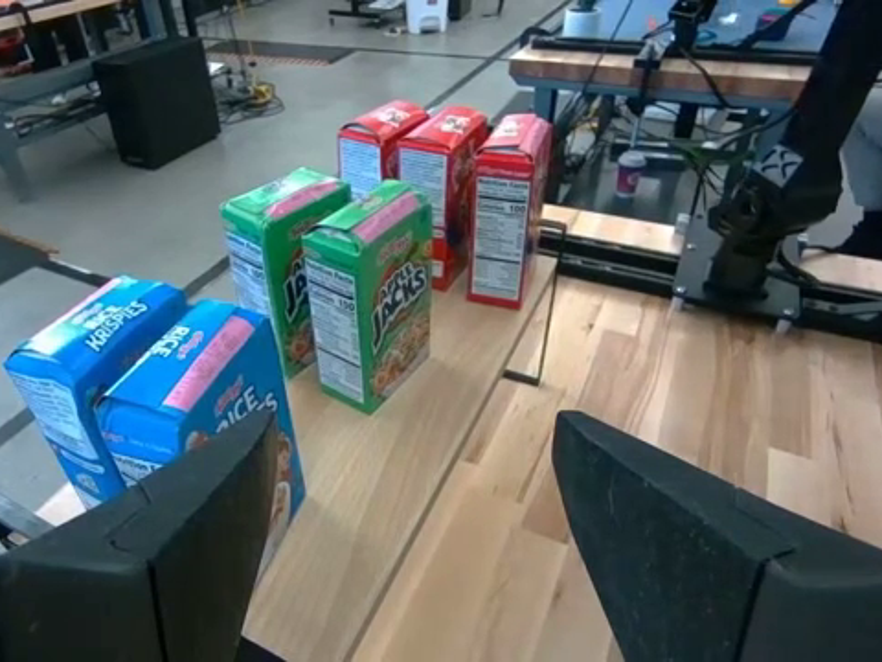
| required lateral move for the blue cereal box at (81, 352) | left |
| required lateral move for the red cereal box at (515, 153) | right |
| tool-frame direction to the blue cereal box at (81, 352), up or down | down |
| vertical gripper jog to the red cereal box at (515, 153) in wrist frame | up: 3.5 cm |
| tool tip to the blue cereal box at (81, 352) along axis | 13.0 cm |
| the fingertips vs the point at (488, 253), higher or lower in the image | lower |
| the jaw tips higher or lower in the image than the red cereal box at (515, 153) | lower |
